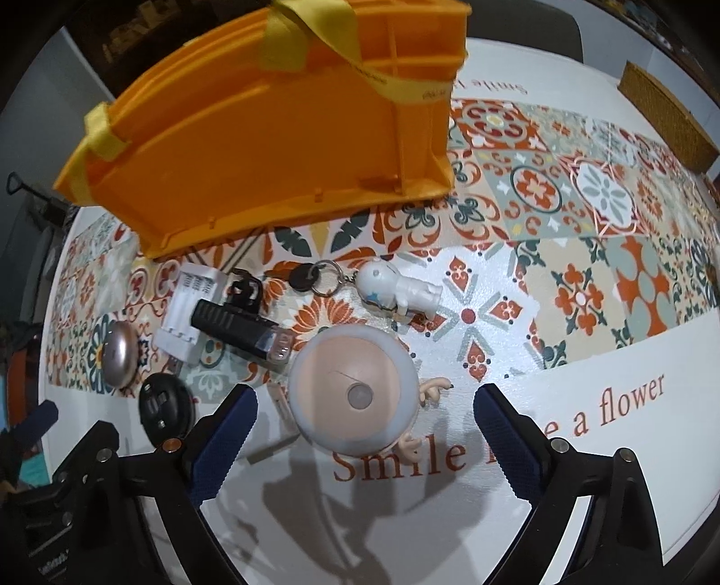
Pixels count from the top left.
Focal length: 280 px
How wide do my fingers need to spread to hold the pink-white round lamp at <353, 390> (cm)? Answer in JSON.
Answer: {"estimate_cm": 6.9}
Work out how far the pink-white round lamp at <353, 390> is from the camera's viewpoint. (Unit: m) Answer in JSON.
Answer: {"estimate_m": 0.131}
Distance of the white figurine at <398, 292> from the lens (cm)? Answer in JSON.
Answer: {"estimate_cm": 15.4}
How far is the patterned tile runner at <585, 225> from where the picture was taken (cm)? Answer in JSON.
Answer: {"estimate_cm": 17.3}
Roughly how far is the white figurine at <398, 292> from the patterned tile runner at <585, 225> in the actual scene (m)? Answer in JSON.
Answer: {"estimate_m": 0.181}
